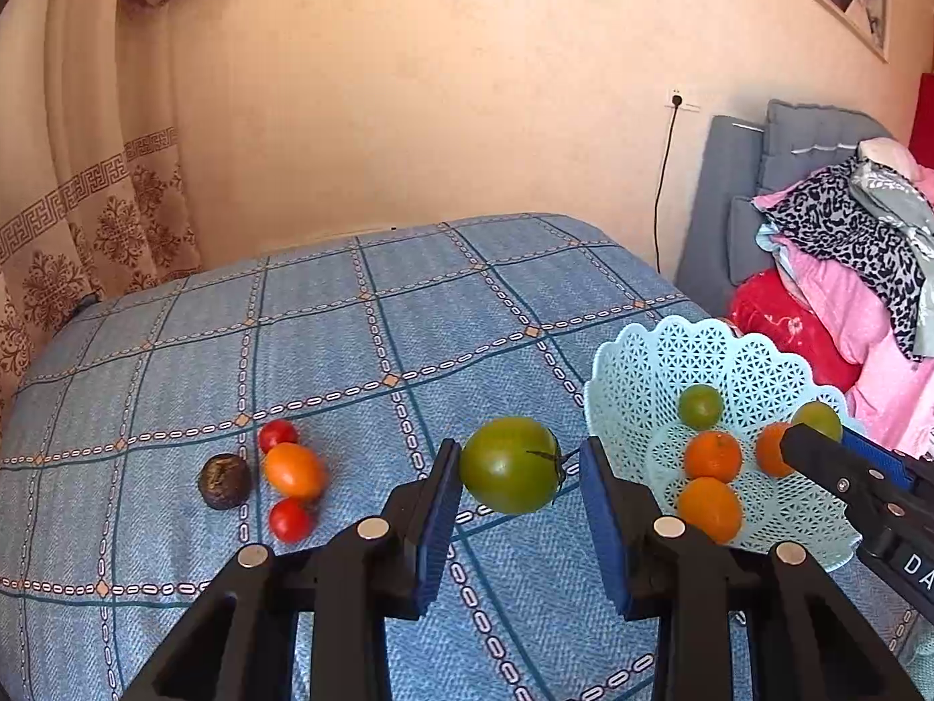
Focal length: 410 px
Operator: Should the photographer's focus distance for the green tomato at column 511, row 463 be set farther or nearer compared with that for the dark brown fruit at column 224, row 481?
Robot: Nearer
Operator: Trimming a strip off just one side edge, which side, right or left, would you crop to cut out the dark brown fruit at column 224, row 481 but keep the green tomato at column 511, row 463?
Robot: Left
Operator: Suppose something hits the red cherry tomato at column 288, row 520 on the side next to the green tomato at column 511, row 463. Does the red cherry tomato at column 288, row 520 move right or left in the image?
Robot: Left
